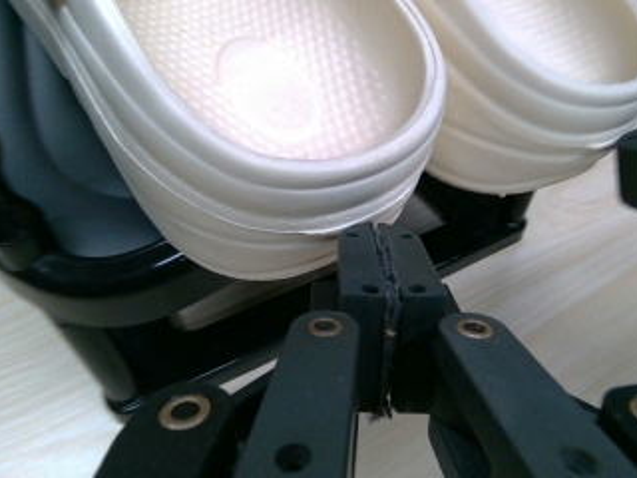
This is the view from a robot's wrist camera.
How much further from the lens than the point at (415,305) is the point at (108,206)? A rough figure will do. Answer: The gap is 0.07 meters.
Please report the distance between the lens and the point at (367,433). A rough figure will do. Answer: Roughly 0.20 meters from the viewpoint.
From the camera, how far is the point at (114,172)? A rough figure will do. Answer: About 0.16 meters from the camera.
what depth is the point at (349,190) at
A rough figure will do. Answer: Somewhere near 0.10 meters.
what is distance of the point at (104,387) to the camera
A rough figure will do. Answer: 0.19 meters from the camera.
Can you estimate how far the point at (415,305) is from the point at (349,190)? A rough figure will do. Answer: It comes to 0.03 meters.
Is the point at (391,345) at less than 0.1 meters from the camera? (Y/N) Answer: Y
